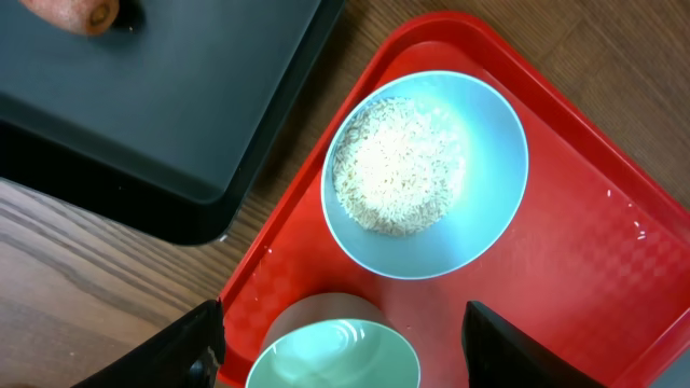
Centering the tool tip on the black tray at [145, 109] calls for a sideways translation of 115mm left.
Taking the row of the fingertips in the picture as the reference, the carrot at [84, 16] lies above it.
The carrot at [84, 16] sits 169mm from the gripper's fingertips.
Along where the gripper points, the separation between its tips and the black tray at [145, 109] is 130mm.
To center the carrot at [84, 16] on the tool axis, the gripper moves 113mm left and 76mm up.
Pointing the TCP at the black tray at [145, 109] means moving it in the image up.
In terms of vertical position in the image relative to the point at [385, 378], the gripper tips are further up.
